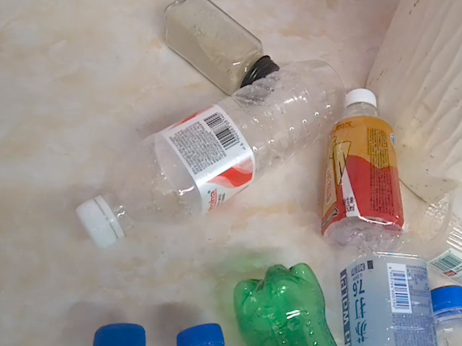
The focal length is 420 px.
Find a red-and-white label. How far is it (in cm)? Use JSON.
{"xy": [205, 140], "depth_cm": 29.5}
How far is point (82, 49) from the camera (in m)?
0.375
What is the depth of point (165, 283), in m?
0.309
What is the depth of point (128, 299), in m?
0.298
